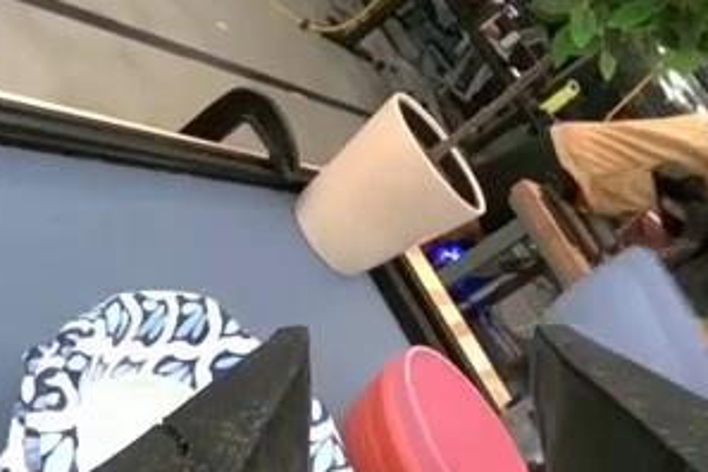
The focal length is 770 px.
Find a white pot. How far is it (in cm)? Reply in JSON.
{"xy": [382, 182], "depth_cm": 66.7}
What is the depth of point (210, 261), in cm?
55.8
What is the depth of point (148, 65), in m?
2.875
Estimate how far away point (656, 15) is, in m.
0.581
